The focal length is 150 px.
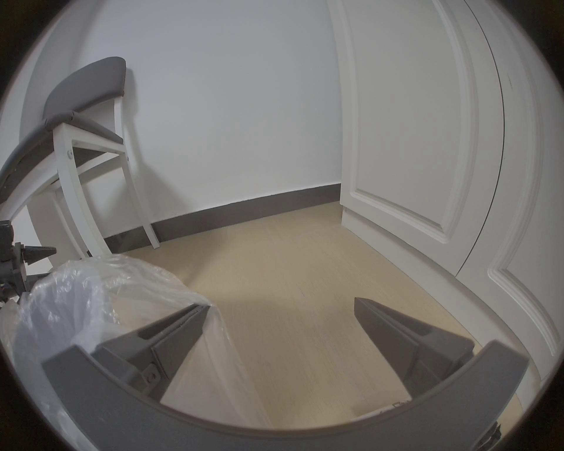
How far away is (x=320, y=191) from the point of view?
0.71 metres

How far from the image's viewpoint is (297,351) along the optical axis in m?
0.21

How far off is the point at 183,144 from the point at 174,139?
38 mm

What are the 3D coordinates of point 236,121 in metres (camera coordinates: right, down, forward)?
(-0.162, -0.373, 0.463)

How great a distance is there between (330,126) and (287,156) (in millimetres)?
248

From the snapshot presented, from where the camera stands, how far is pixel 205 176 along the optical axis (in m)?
0.52

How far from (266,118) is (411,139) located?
0.47 metres

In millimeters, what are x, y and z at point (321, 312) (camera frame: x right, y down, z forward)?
(78, 171, 273)

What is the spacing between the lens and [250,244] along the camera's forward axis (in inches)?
19.78

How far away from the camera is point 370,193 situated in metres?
0.37

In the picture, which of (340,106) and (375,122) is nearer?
(375,122)

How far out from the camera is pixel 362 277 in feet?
1.09

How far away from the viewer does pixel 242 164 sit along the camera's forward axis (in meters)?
0.54

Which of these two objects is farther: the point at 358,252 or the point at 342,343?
the point at 358,252

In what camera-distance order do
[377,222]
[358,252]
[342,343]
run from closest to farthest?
1. [342,343]
2. [377,222]
3. [358,252]

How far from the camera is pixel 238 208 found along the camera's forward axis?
61.3 cm

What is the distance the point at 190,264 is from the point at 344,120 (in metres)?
0.64

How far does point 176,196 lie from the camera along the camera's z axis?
506mm

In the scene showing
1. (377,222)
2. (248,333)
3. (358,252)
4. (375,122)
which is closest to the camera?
(248,333)

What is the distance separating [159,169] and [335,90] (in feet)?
2.57

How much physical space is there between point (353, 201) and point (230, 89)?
56.7cm

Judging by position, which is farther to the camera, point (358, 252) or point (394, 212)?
point (358, 252)

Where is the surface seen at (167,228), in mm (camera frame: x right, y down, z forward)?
(-469, 8, 531)
